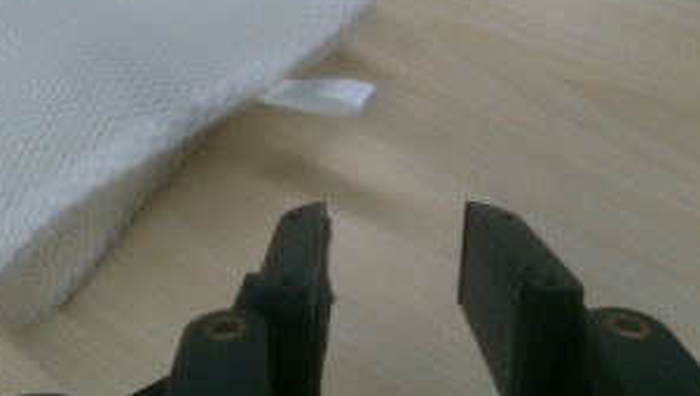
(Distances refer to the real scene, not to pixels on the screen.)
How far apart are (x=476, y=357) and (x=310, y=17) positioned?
130 millimetres

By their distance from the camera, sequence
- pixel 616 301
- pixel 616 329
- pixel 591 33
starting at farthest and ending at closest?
pixel 591 33 → pixel 616 301 → pixel 616 329

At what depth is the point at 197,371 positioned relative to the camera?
6.1 cm

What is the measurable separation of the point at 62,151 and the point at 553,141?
0.168 metres

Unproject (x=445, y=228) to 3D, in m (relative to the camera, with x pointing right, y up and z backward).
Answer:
(0.030, -0.009, -0.157)

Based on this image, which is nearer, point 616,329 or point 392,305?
point 616,329

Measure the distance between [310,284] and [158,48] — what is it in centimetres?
15.1

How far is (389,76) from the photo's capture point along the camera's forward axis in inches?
7.09

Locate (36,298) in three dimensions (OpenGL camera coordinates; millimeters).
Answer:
(-101, -32, -162)

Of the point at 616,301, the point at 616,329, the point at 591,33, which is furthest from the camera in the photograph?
the point at 591,33

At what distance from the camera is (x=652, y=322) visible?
6.9 cm

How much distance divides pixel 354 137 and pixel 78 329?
4.25 inches

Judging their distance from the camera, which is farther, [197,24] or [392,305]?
[197,24]

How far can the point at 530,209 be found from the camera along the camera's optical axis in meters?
0.157

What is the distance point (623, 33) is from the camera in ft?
0.580

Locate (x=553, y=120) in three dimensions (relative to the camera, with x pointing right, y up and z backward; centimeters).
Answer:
(6.7, 2.5, -16.7)

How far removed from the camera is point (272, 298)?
7.4cm

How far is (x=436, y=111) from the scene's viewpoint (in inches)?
6.80

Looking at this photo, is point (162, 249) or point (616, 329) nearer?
point (616, 329)

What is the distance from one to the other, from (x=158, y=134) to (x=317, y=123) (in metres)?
0.056

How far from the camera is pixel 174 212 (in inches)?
6.71

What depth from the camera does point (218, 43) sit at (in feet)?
0.619
